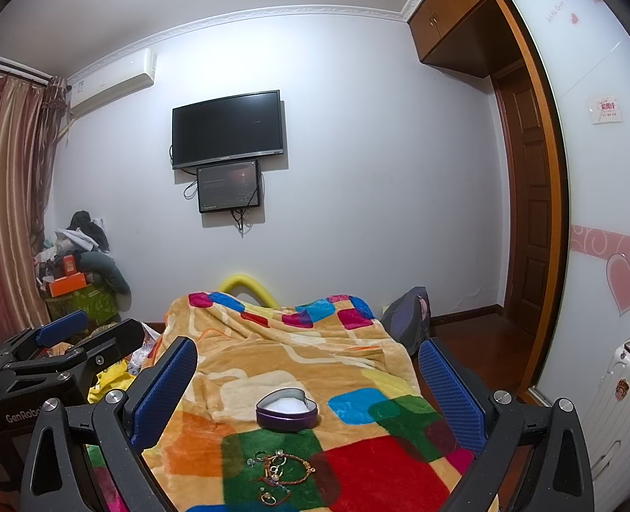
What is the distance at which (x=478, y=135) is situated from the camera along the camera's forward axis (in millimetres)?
1640

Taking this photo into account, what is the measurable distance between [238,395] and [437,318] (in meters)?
1.80

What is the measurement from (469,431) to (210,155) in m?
1.71

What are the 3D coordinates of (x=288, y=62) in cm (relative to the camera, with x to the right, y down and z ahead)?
(-16.5, -133.8, 146.3)

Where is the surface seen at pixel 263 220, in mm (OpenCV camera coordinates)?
(-323, -225, 1637)

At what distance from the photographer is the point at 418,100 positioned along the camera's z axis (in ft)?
5.15

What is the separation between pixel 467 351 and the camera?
1.46 m

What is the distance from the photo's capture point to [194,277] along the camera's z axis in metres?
1.66

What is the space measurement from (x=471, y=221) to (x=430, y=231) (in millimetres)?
391

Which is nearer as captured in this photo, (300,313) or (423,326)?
(300,313)

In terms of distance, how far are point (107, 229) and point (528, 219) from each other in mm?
3134

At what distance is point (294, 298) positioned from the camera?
173.4 cm

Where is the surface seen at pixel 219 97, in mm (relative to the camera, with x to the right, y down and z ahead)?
(-603, -1027, 1407)

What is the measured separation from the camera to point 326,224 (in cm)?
167.0

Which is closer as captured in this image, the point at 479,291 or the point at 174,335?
the point at 174,335

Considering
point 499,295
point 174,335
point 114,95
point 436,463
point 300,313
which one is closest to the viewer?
point 436,463

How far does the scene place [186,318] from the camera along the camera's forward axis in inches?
32.90

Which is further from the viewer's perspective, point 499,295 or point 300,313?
point 499,295

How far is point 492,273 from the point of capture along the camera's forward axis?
6.051 feet

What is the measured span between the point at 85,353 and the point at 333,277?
5.459 ft

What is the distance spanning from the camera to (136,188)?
1522 millimetres

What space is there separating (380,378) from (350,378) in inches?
2.46

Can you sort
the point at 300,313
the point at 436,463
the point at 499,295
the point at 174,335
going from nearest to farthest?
the point at 436,463 → the point at 174,335 → the point at 300,313 → the point at 499,295
